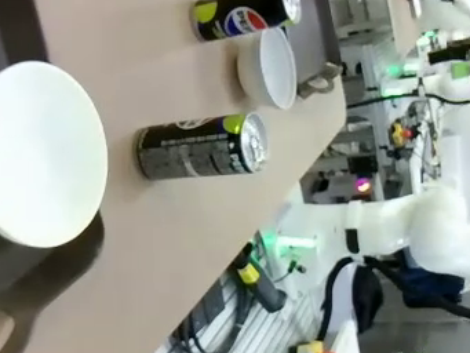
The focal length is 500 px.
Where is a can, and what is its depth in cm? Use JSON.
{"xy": [218, 145], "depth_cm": 40.8}
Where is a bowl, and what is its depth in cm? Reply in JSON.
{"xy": [29, 138], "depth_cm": 30.4}
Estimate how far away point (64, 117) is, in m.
0.322
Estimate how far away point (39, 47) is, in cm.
32.8
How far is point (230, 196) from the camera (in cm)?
61.8
